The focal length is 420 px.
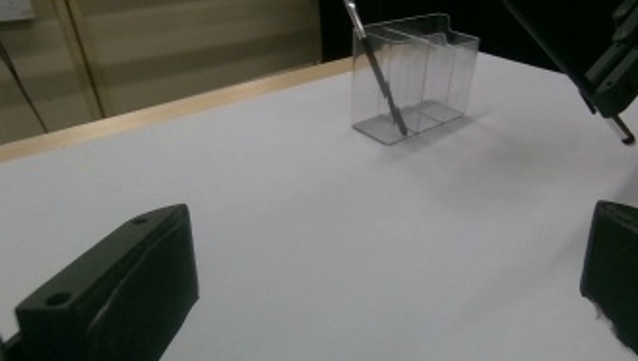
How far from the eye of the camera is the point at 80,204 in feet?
1.086

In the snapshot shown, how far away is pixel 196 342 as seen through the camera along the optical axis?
22.4 centimetres

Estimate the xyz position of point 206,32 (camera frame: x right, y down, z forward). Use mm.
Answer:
(-397, -527, 1541)

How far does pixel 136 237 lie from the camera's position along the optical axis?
78mm

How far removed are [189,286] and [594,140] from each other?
455 mm

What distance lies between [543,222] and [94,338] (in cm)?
31.7

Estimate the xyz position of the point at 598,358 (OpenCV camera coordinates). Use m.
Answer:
(0.147, 0.094, 0.208)

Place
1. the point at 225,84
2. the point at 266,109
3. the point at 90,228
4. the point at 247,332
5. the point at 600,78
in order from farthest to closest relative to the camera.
the point at 225,84
the point at 266,109
the point at 90,228
the point at 600,78
the point at 247,332

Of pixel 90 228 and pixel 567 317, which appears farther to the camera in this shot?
pixel 90 228

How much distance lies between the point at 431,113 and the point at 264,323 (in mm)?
284

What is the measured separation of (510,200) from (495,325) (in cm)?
13.2

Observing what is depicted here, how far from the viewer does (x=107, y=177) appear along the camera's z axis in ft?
1.191

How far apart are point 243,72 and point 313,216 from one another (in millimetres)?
1482

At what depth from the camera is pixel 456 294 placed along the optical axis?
24.8cm

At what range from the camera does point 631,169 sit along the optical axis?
36.7 centimetres

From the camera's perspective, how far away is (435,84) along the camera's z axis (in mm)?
410

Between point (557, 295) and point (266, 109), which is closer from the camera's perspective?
point (557, 295)

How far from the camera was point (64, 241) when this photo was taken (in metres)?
0.294

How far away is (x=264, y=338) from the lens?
8.85 inches

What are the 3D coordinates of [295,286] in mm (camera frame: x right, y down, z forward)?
(-14, 64, 256)

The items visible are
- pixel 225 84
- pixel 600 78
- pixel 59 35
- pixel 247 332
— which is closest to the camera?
pixel 247 332

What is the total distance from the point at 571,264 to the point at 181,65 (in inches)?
59.02

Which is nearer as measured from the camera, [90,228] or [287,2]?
[90,228]
